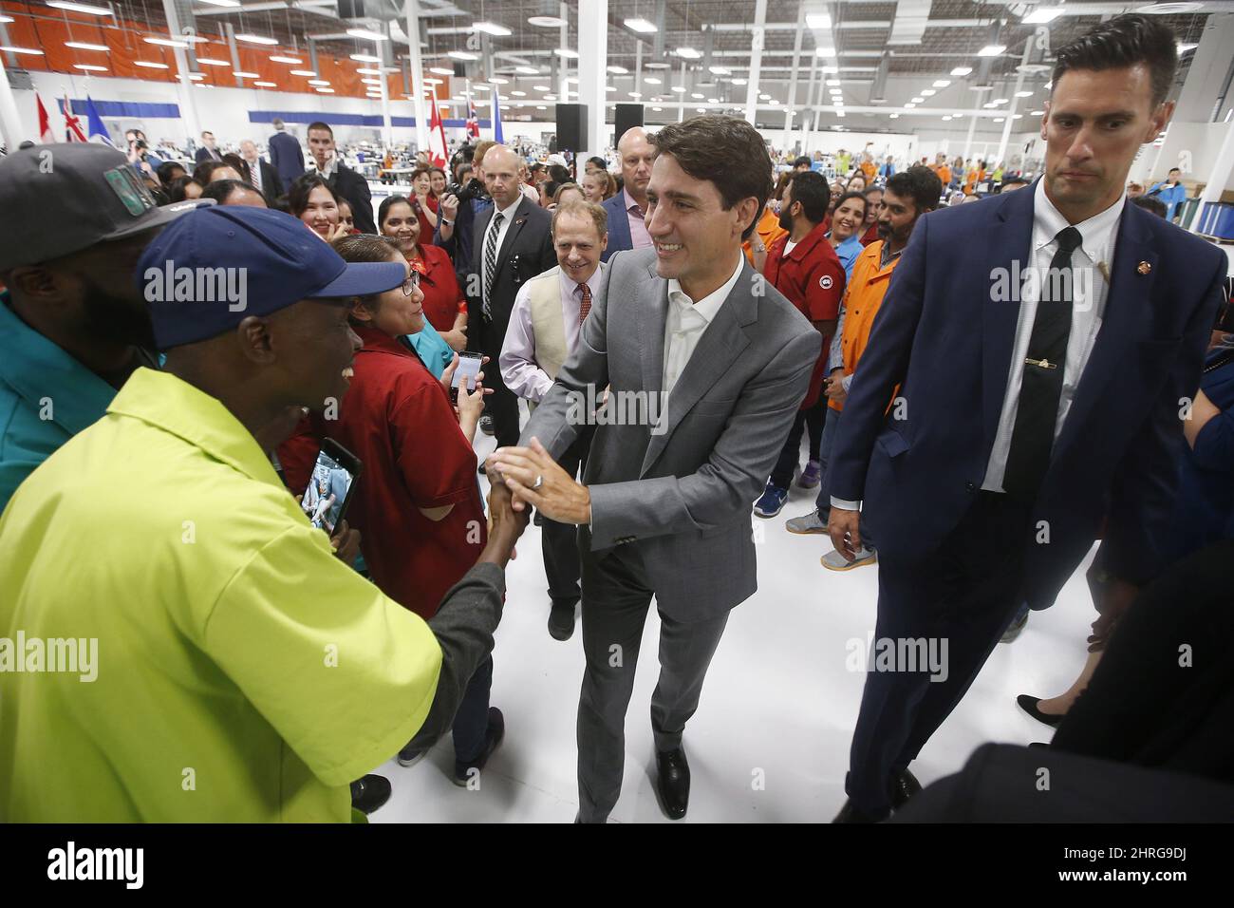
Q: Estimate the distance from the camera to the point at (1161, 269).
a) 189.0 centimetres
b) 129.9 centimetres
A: b
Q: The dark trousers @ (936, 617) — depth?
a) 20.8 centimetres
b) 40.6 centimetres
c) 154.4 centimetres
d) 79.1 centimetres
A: c
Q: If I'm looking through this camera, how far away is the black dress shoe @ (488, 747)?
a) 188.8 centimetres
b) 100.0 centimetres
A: a
